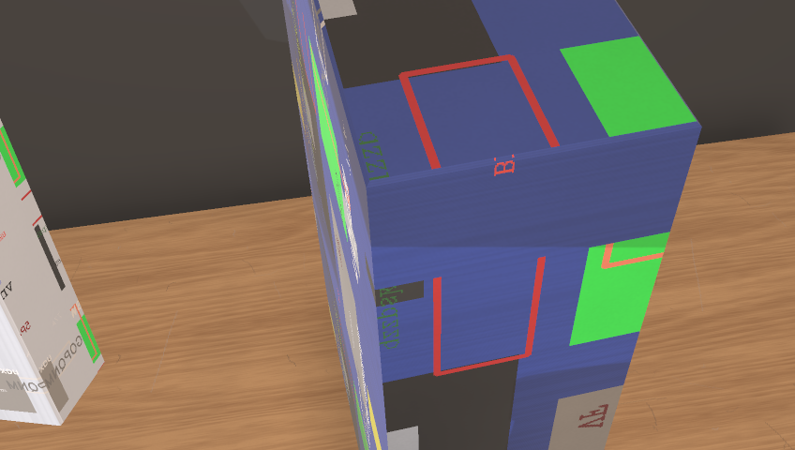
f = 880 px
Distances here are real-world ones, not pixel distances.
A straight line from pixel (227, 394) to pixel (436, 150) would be 13 in long.
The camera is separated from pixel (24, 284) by 9 in.
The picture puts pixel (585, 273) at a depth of 7 in.
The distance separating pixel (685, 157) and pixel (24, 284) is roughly 7 in.
